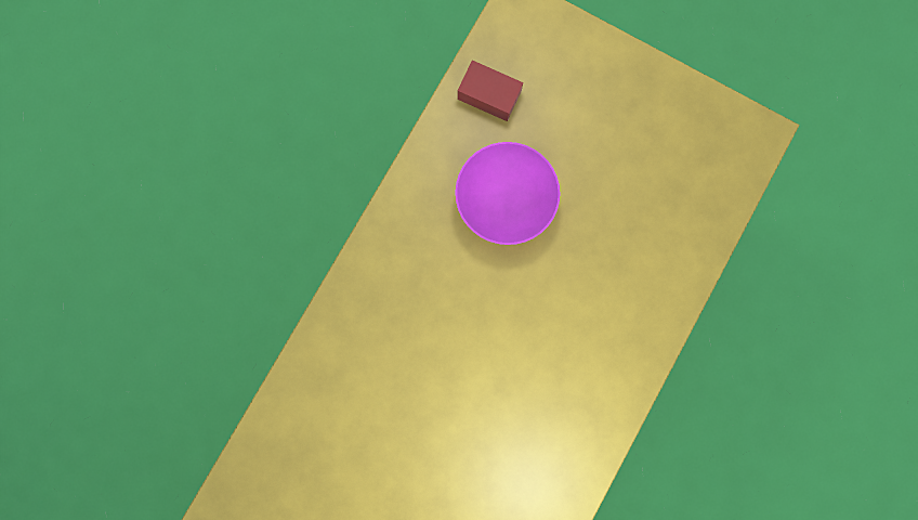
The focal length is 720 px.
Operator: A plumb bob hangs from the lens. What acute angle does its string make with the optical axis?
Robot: 7 degrees
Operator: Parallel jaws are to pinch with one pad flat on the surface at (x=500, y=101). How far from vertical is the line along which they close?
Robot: 1 degree
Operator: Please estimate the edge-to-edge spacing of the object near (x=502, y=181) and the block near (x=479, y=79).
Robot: 4.9cm
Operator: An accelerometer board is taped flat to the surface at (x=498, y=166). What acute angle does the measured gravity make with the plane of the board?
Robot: 50 degrees
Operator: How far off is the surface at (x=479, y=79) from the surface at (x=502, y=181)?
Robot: 16.7cm
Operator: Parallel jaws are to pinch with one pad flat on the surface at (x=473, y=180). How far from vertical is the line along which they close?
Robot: 46 degrees
